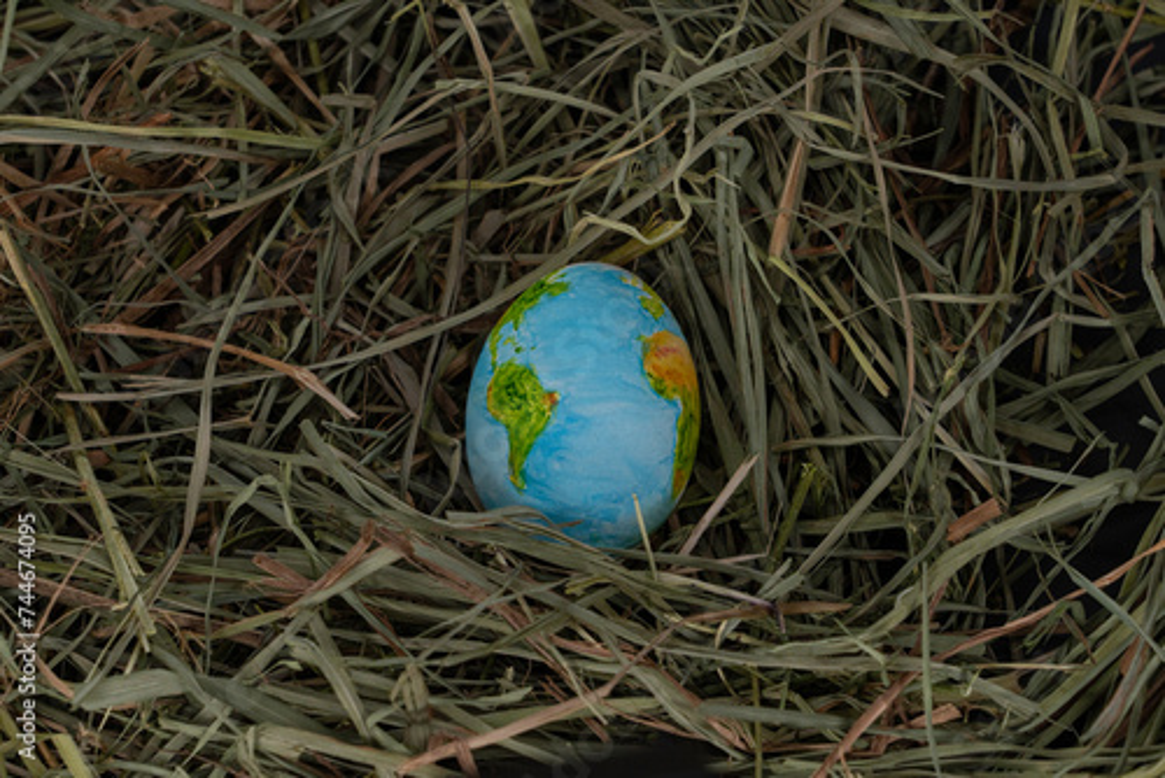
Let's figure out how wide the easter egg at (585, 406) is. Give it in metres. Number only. 0.044
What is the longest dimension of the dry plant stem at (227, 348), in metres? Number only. 0.056
